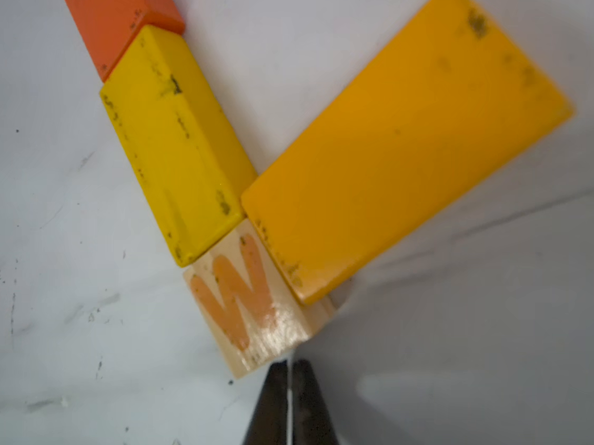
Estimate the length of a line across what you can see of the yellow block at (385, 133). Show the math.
Real size: about 2.7 cm
Edges: (349, 84), (440, 209)
Size in pixels = sqrt((440 - 349)^2 + (209 - 84)^2) = 155 px
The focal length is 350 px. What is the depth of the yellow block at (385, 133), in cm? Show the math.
Distance = focal length * real size / size in pixels = 350 * 2.7 / 155 = 6.1 cm
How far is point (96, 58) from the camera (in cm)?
10.7
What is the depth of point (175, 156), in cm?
9.3
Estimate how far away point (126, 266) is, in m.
0.132
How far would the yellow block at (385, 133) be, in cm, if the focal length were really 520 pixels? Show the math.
Distance = focal length * real size / size in pixels = 520 * 2.7 / 155 = 9.1 cm
